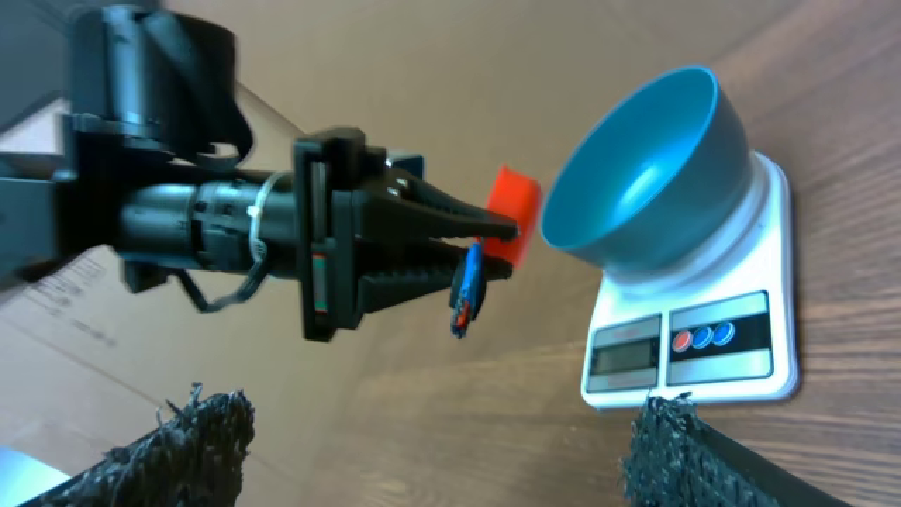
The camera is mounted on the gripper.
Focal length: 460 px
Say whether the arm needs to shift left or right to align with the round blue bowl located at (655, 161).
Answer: From what I can see, right.
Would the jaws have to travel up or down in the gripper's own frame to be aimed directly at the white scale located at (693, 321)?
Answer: Move the gripper down.
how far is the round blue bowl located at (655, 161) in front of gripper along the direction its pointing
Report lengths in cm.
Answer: 33.3 centimeters from the fingertips.
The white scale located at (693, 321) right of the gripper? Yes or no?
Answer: Yes
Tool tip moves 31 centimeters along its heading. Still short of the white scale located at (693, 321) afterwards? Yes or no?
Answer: No
